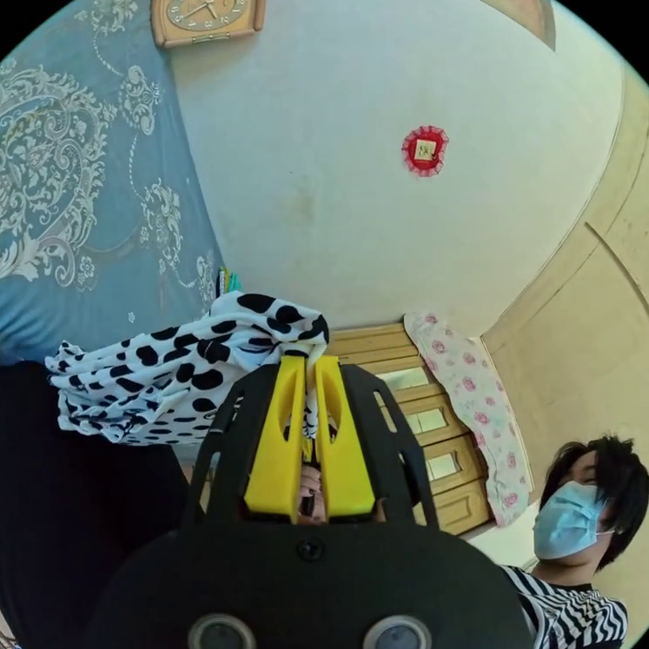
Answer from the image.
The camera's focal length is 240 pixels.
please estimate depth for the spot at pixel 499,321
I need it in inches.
about 99.7 inches

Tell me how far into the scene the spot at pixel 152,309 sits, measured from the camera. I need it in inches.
about 19.5 inches

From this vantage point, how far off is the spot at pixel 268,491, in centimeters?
about 5.7 centimeters

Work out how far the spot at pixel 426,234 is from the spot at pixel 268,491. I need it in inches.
about 65.2 inches

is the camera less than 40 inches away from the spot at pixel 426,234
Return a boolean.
false

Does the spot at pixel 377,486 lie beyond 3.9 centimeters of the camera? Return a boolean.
true

